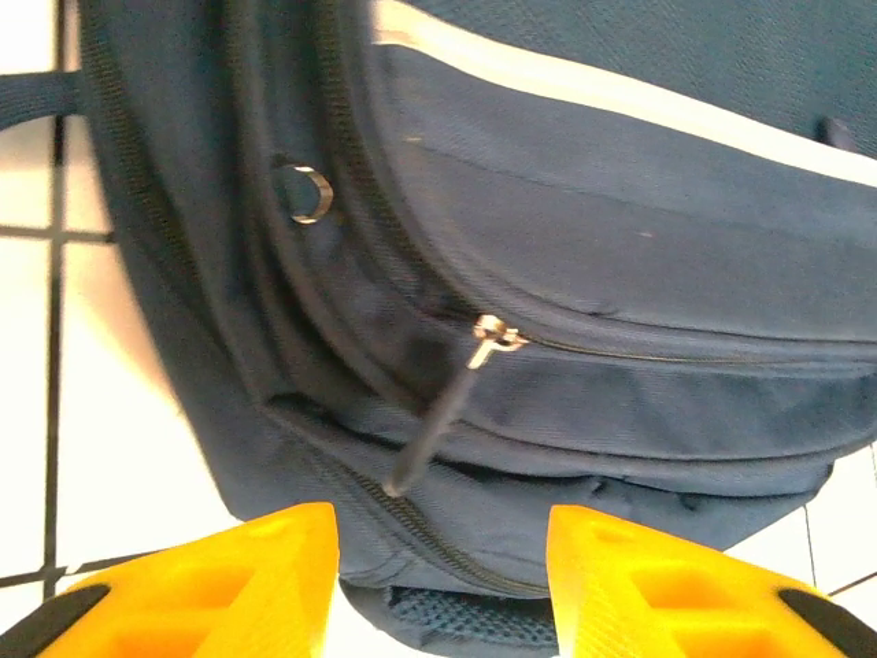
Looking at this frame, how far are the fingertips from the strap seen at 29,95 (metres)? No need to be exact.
0.17 m
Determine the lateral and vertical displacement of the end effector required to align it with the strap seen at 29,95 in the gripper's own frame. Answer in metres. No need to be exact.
0.12 m to the left, 0.06 m up
